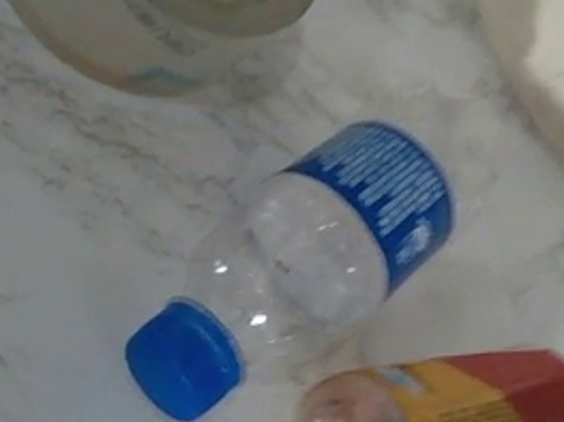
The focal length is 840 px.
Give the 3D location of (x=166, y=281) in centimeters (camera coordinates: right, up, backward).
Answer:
(-3.7, -2.3, -27.4)

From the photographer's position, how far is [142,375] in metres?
0.238

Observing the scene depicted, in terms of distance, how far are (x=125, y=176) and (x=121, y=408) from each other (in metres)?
0.073

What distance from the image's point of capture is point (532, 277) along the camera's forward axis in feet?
1.291

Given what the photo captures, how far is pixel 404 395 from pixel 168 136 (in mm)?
117

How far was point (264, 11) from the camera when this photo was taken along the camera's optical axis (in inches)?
10.58

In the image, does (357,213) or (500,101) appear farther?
(500,101)

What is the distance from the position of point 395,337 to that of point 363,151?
89mm

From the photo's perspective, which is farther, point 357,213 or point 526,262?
point 526,262

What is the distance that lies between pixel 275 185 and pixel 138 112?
58mm

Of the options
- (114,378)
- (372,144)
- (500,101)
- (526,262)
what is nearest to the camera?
(114,378)

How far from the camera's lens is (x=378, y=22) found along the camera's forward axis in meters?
0.379

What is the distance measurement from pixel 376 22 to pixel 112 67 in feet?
0.480

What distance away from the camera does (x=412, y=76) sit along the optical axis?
0.381 m

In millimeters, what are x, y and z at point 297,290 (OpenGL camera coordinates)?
(5, -23, -244)

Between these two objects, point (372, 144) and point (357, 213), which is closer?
point (357, 213)

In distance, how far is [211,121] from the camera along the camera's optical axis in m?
0.303

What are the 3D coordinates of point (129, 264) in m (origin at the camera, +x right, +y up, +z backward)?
(-0.047, -0.017, -0.268)

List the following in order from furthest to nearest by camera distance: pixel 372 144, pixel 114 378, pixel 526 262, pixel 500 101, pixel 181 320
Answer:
pixel 500 101 > pixel 526 262 > pixel 372 144 > pixel 114 378 > pixel 181 320

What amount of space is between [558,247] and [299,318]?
0.215 m

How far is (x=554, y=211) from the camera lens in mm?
420

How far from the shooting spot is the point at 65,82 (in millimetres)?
273

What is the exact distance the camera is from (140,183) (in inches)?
10.97
